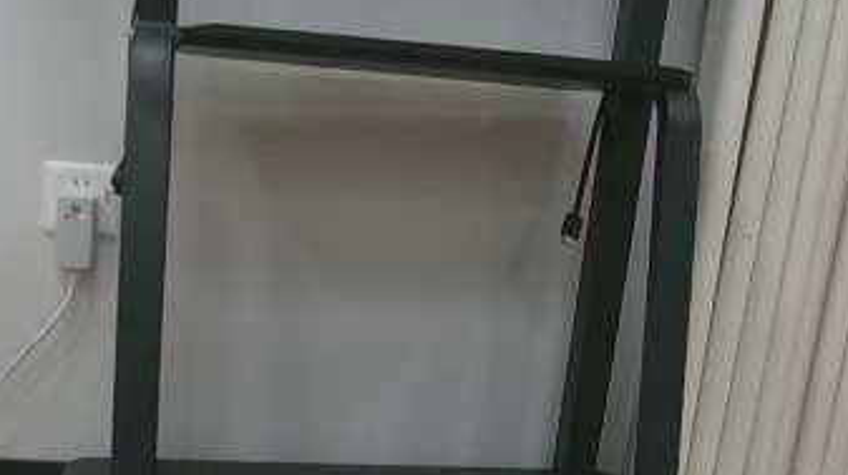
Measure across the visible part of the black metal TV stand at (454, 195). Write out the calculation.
Real size ≈ 55.8 cm
Edges: (124, 194), (695, 197)
Size in the image = √((695 − 124)² + (197 − 194)²) = 571 px
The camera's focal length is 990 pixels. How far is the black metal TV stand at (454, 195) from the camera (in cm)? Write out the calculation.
Depth = focal length × real size ÷ size in the image = 990 × 55.8 ÷ 571 = 96.7 cm
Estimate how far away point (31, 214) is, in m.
1.172
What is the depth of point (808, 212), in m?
1.112
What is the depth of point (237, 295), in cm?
122.2
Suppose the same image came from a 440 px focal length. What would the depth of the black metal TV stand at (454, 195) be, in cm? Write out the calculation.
Depth = focal length × real size ÷ size in the image = 440 × 55.8 ÷ 571 = 43.0 cm
